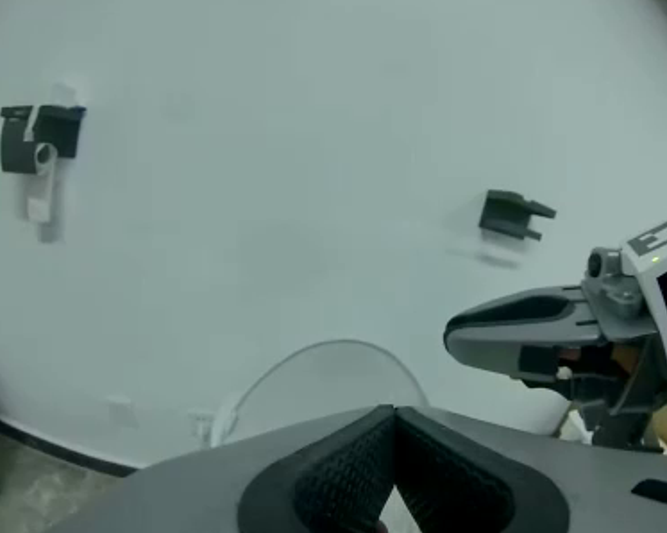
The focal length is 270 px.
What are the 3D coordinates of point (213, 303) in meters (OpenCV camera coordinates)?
(-0.269, 0.080, 0.598)

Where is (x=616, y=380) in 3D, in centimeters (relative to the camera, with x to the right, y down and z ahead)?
(15.4, 6.4, 9.3)

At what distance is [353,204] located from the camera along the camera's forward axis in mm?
572

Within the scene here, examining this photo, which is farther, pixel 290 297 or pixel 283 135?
pixel 290 297

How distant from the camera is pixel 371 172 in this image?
557 millimetres

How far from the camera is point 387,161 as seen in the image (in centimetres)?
55.4

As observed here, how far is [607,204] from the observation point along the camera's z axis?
2.082 feet

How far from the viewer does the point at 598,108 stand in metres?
0.543

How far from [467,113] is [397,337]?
582 millimetres

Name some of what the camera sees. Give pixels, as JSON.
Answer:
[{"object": "raised lid", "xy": [317, 381]}]

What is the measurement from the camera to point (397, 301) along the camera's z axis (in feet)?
2.108

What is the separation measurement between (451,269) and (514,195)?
0.769 ft

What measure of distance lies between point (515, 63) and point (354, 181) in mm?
539

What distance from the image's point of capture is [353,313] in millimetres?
639

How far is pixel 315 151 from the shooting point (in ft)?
1.759

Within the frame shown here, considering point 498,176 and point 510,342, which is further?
point 498,176

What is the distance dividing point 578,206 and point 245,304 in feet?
3.254

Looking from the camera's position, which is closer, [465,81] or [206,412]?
[465,81]
